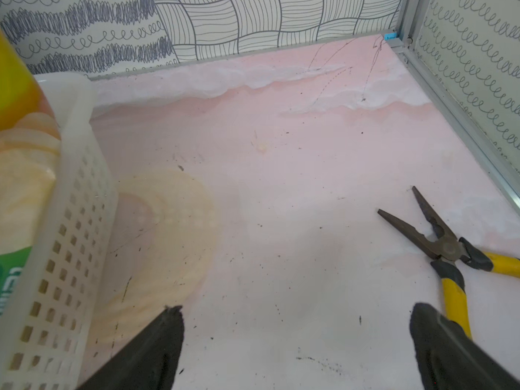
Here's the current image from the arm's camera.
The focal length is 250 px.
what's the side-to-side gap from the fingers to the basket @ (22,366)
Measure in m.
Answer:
Left by 0.130 m
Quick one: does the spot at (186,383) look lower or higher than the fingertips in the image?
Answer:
Lower
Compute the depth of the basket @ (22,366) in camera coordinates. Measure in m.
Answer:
0.118 m
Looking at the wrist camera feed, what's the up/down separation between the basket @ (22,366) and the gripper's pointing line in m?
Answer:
Down by 0.040 m
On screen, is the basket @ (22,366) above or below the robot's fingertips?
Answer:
Below
